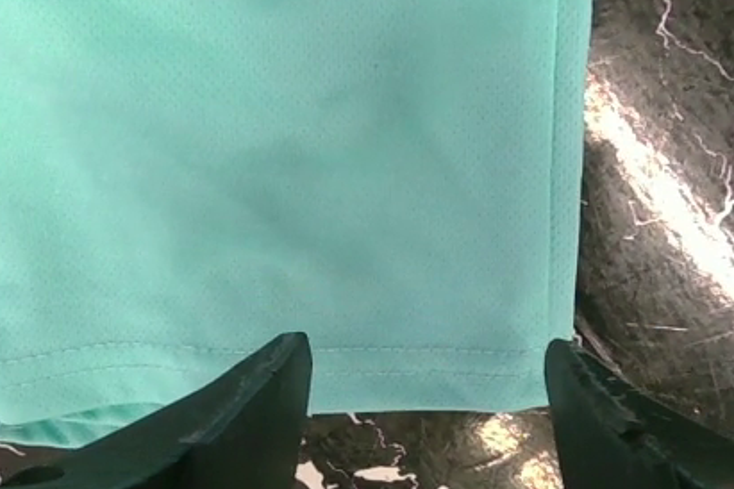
the turquoise cloth seen at 209,93 L-R distance from jaws (mm; use signs: + is right): -49
the turquoise cloth seen at 209,93 camera distance (mm): 154
